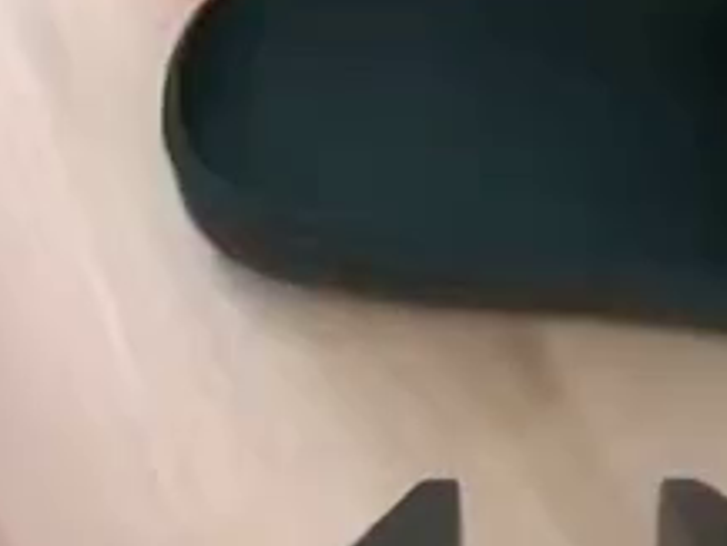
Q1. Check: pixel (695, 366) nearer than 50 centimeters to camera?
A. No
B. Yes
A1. B

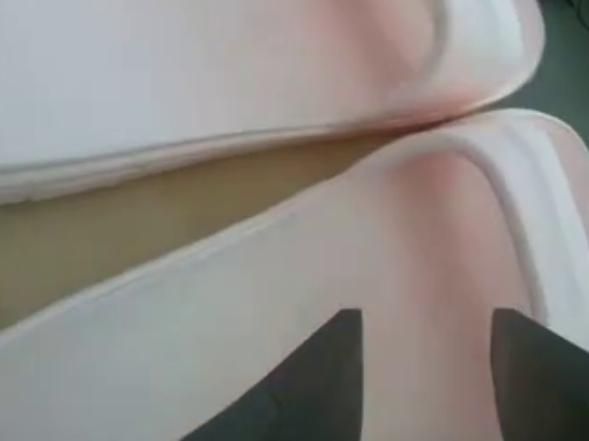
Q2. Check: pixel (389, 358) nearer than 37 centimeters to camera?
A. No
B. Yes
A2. B

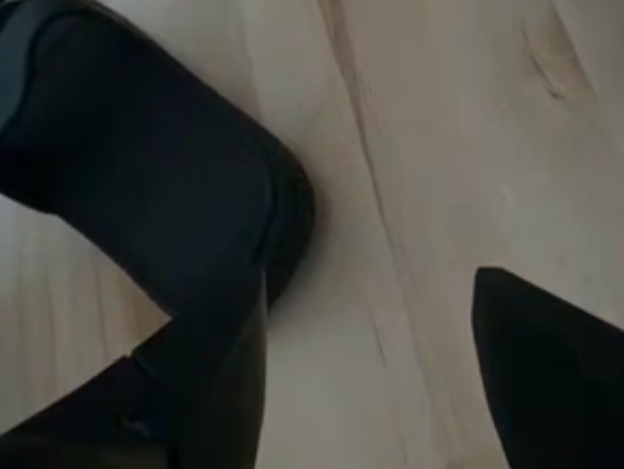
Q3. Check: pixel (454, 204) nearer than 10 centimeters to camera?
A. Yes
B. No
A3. B

